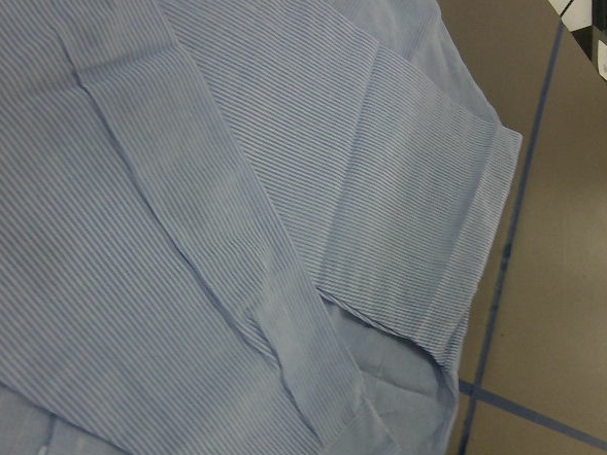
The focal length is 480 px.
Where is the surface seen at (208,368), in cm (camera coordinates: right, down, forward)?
(-5.2, 7.7, 26.2)

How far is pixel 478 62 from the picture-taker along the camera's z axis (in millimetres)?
422

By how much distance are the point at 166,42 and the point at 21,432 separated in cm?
19.9

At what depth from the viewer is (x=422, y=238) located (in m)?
0.375

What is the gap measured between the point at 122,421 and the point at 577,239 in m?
0.494

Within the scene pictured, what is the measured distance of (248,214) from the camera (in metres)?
0.280

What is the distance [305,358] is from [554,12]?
45.7 centimetres

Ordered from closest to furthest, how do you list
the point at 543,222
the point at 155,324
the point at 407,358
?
the point at 155,324
the point at 407,358
the point at 543,222

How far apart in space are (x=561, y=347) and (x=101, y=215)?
1.554 ft

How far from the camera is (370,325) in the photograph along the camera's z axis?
0.339 meters

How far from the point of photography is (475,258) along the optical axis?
400mm

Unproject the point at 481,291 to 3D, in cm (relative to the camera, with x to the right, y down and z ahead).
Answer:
(15.7, 5.7, 42.3)

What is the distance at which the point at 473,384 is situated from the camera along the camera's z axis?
0.412 metres

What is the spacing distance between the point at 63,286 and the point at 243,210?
0.102m

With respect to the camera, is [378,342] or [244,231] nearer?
[244,231]

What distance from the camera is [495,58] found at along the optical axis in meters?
0.437

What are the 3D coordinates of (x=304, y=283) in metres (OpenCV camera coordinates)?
(0.001, 0.035, 0.303)

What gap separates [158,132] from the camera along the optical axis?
0.248 m

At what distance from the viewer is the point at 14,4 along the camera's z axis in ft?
0.688

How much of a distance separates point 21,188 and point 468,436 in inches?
15.03

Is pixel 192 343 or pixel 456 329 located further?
pixel 456 329

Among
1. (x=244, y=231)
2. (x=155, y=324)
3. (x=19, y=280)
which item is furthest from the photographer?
(x=244, y=231)
